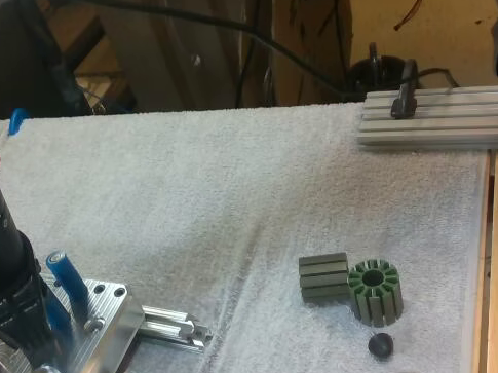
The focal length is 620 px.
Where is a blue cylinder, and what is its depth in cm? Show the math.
Pixel: (58, 261)
Edge pixels: (53, 251), (87, 316)
Size in the image = sqrt((87 - 53)^2 + (316 - 251)^2) = 73 px
Physical size: about 6.3 cm
Depth = focal length * physical size / size in the image = 620 * 6.3 / 73 = 53.5 cm
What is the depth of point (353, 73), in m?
1.634
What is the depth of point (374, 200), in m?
0.614
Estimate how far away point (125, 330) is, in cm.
54.1
